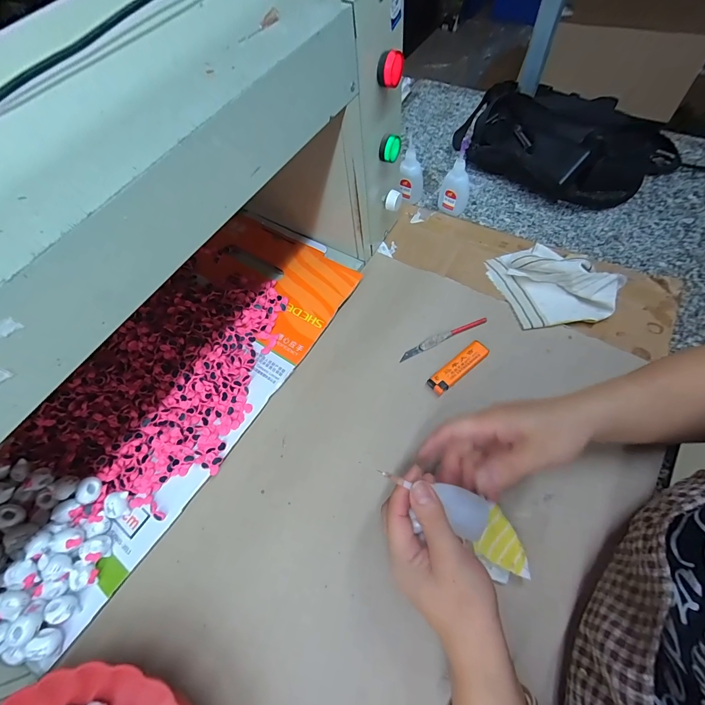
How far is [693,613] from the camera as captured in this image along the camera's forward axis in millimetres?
205

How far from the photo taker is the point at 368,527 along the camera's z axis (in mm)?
351

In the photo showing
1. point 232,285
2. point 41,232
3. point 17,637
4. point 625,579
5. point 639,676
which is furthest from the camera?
point 232,285

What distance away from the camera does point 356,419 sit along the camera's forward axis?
1.337 ft

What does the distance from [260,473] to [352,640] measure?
17.6 centimetres

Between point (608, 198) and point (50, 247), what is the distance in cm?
66.3

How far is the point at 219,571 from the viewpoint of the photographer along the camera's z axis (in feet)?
1.122

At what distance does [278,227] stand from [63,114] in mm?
321

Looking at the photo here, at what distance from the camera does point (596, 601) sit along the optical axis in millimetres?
272

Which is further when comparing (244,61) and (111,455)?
(111,455)

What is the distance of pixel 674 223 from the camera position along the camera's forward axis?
0.492m

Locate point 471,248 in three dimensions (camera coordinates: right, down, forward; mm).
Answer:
(174, -151, 497)

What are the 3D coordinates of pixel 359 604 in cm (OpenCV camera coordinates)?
(0.6, 23.2, 31.4)

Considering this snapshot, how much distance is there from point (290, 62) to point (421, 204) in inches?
14.37

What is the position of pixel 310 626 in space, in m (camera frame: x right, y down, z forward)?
(-0.038, 0.252, 0.314)

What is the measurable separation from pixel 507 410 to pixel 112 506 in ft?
1.311

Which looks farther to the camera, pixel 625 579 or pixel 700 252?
pixel 700 252

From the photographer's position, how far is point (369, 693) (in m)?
0.289

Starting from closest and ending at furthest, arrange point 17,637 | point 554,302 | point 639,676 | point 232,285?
point 639,676 < point 17,637 < point 554,302 < point 232,285

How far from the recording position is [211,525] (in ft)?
1.174

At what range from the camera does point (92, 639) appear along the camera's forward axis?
30.6 cm

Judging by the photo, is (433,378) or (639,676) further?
(433,378)

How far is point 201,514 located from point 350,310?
29.2 centimetres
